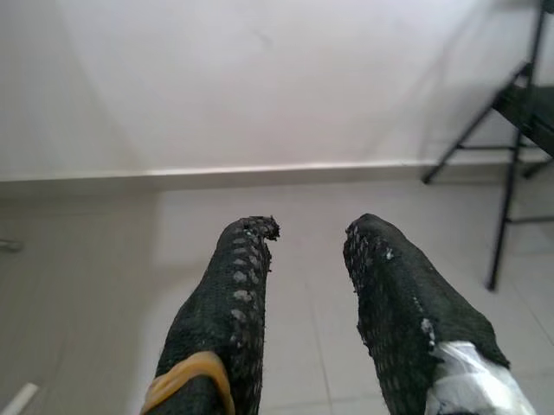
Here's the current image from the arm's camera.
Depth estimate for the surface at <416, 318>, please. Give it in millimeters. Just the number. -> 61
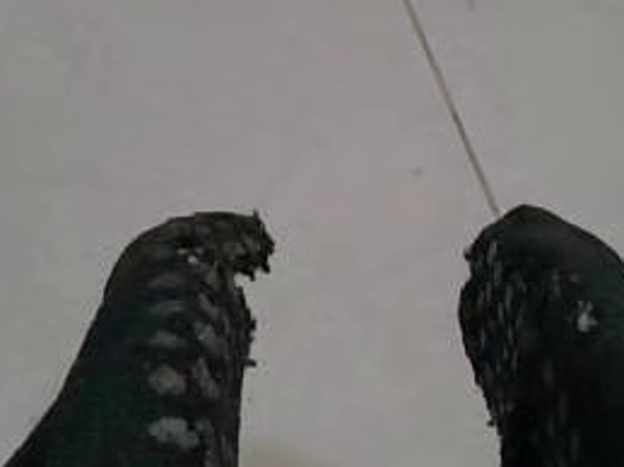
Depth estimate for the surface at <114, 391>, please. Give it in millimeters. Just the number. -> 68
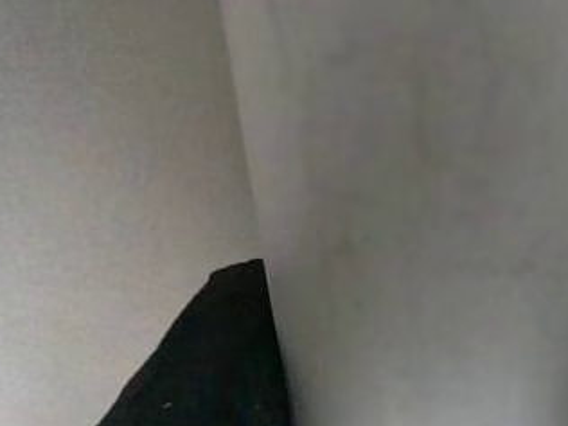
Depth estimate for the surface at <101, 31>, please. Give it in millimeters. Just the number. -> 83
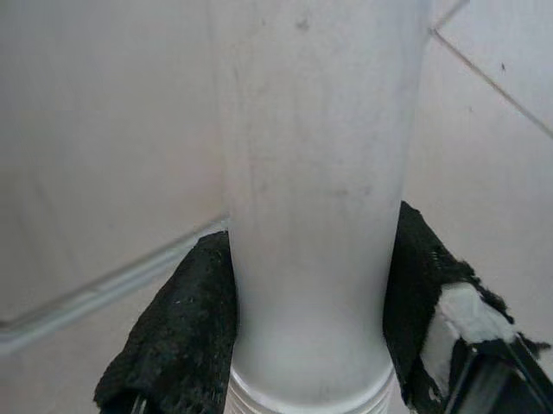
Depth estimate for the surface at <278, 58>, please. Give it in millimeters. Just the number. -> 56
